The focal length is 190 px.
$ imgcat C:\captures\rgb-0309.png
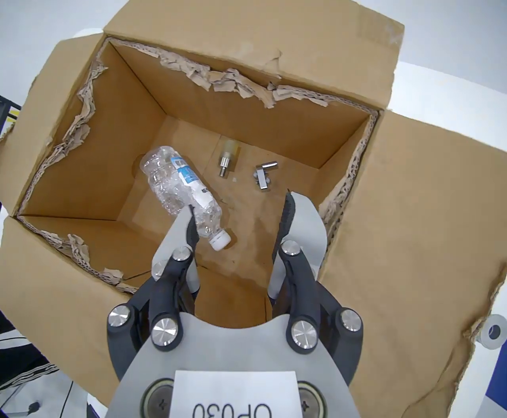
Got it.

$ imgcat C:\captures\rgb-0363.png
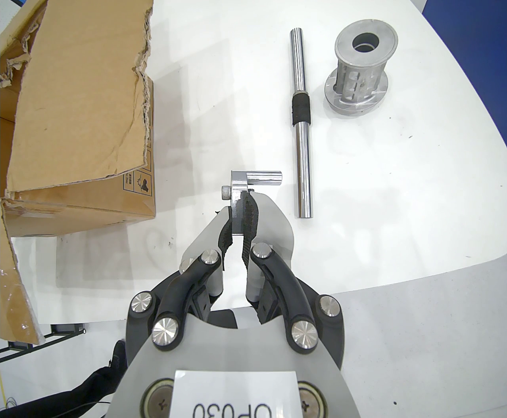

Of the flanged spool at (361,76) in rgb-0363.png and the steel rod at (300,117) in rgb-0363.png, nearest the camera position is the flanged spool.
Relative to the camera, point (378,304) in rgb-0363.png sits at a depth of 71 centimeters.
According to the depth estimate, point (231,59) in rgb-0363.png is 25 centimeters from the camera.
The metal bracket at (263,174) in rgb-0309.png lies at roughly 30 centimeters from the camera.
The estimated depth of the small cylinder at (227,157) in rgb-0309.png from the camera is 31 centimeters.
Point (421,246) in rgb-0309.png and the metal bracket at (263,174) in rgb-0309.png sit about 21 centimeters from each other.
